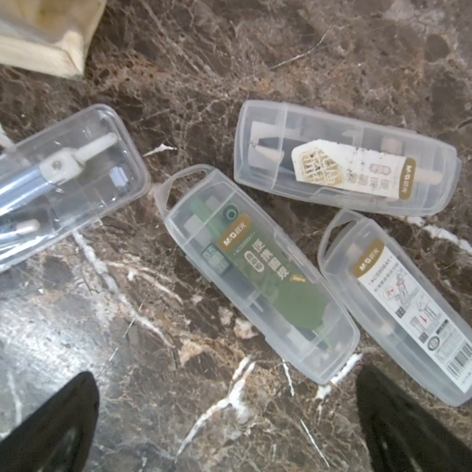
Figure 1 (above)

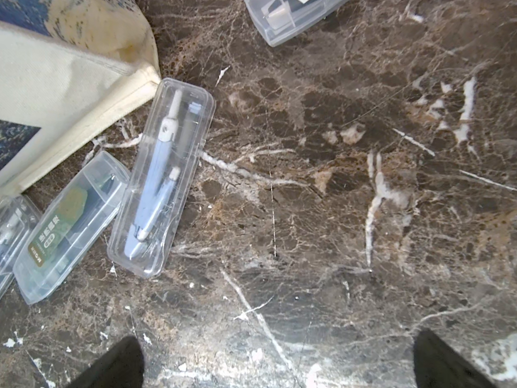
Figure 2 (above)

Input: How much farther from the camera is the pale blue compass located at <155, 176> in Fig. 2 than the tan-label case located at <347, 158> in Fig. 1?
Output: 2.5 inches.
